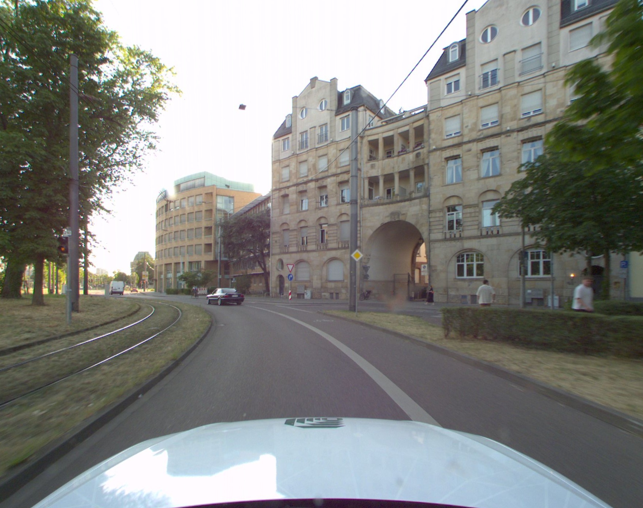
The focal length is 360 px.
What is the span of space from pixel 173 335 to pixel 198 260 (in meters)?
67.8

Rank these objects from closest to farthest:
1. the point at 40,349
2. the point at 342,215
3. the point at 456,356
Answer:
the point at 456,356 < the point at 40,349 < the point at 342,215

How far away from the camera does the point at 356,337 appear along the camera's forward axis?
391 inches

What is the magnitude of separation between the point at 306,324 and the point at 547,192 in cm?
1157

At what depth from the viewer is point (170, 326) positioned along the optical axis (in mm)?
12892

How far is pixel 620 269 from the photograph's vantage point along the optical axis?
70.6 feet

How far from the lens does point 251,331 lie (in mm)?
11971

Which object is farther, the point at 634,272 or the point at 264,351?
the point at 634,272

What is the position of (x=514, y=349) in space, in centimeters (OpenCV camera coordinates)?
(387, 191, 716)

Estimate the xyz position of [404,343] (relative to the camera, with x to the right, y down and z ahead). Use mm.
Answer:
(2085, 2247, 8899)

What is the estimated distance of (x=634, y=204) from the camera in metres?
12.2

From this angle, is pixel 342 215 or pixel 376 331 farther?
pixel 342 215

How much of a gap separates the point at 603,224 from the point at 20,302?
91.7 feet

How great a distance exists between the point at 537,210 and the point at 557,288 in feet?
55.1

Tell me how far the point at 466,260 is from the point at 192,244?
60273 millimetres

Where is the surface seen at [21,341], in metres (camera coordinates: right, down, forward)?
(-7.29, 2.09, 8.20)

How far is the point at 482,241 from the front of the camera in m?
29.6

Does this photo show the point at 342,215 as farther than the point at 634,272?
Yes

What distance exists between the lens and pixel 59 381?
5.20 m

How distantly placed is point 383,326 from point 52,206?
15918 mm

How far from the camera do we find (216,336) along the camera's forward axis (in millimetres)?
10793

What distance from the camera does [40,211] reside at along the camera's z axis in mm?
17079

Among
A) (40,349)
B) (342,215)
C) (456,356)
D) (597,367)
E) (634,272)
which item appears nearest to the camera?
(597,367)
